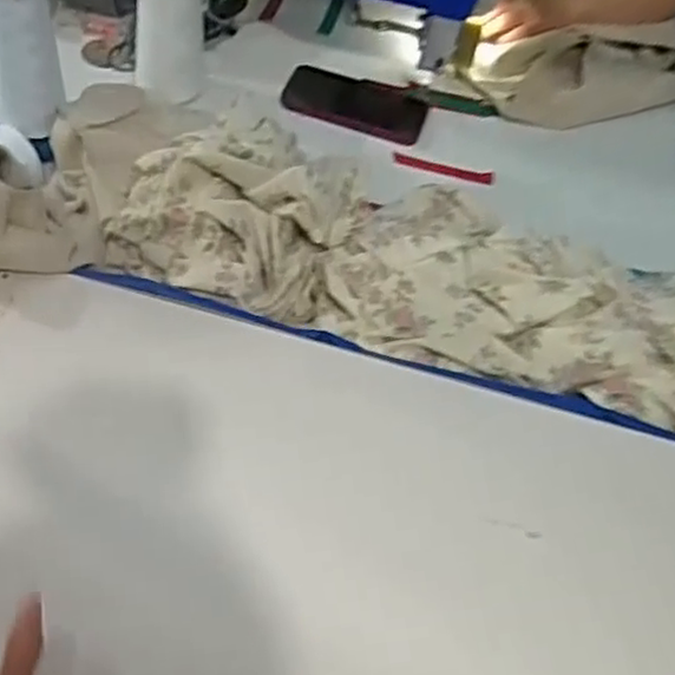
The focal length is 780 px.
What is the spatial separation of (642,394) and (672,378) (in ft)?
0.094

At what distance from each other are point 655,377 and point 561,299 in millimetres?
102

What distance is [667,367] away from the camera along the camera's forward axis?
701 mm

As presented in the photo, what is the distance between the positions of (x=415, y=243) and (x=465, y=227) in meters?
0.082

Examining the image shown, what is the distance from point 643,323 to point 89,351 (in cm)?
48.7

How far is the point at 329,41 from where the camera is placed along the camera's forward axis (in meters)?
1.040

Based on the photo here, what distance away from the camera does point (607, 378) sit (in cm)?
70.0

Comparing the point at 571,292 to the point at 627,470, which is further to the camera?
the point at 571,292

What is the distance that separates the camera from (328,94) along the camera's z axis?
1.119 metres

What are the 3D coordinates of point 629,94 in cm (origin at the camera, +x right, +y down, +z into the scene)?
(35.1, -29.3, 102.5)

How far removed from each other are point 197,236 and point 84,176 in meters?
0.167

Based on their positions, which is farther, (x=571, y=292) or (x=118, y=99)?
(x=118, y=99)

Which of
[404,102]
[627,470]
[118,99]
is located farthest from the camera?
[404,102]

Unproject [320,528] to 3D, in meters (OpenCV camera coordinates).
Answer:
(-0.014, 0.143, 0.574)

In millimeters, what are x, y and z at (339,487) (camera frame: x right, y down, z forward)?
(0, 115, 587)

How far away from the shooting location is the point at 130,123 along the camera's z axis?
2.533ft

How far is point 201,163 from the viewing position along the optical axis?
0.683m

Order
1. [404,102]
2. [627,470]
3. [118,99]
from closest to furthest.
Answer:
[627,470], [118,99], [404,102]

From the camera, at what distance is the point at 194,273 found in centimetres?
68.9

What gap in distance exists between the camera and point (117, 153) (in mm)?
770

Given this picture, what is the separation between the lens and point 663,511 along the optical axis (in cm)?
60.1

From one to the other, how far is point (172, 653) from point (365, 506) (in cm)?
18.3

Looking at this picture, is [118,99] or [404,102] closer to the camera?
[118,99]
